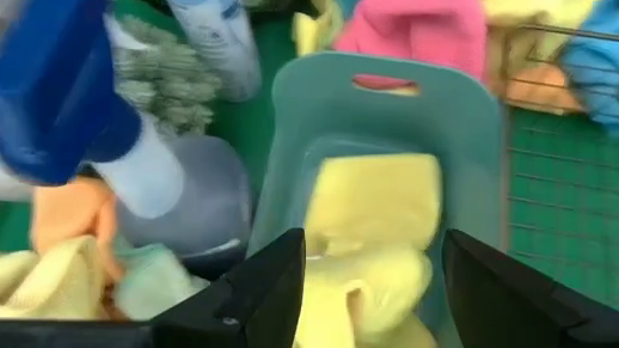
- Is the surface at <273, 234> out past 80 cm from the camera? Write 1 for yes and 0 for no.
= 0
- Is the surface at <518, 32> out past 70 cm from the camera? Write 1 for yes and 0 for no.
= 0
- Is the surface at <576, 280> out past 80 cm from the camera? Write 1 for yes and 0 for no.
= 0
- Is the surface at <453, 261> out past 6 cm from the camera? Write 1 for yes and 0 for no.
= 1
